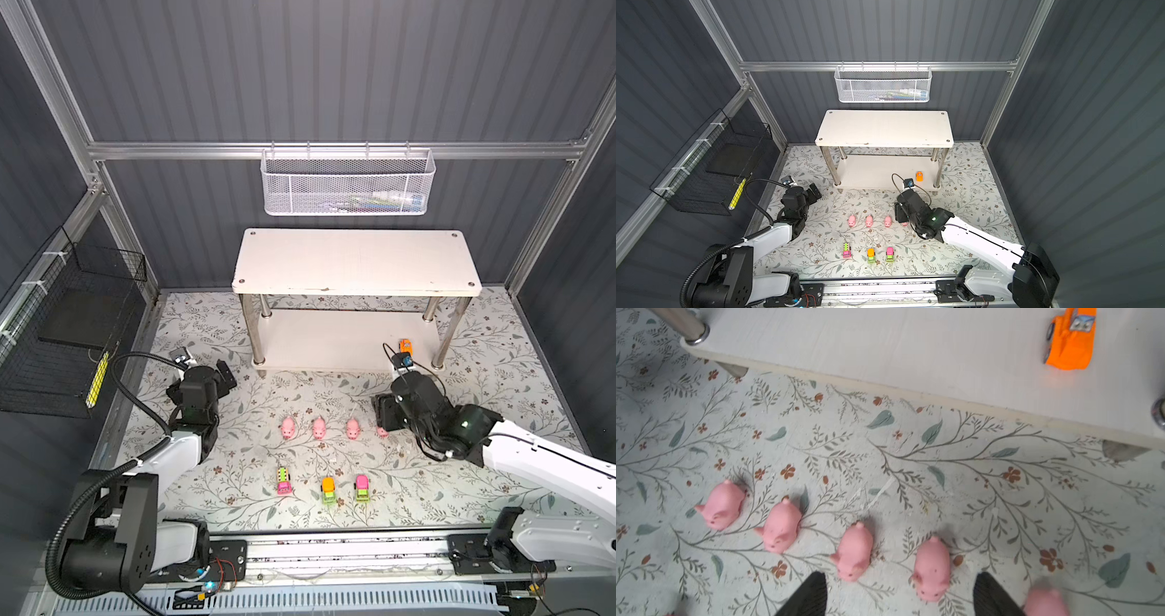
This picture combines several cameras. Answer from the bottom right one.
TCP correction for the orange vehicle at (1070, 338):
Right 5.0 inches; up 3.0 inches
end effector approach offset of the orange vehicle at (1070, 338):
5.1 inches
